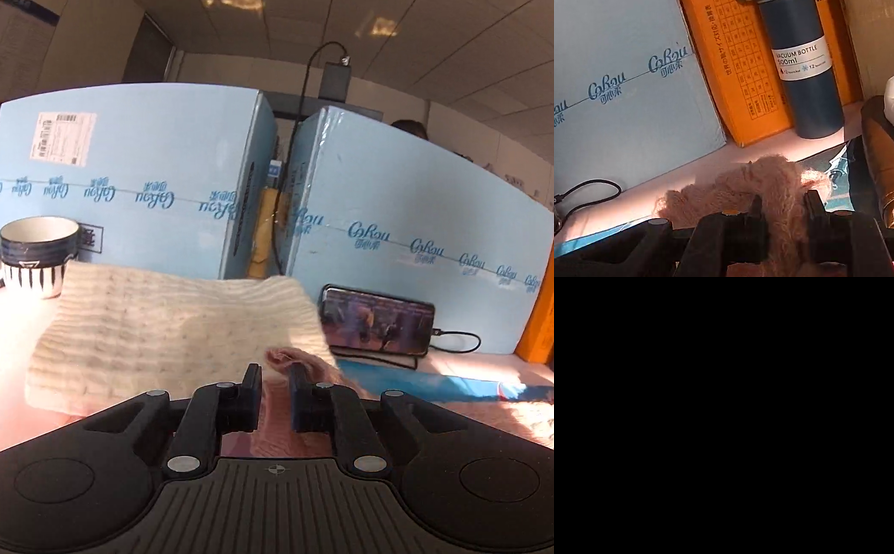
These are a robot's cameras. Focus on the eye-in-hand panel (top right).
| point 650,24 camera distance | 42 cm |
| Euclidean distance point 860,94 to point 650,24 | 32 cm |
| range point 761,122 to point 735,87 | 6 cm |
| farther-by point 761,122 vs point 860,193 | 18 cm |
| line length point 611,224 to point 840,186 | 27 cm |
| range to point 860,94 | 46 cm |
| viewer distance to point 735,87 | 44 cm |
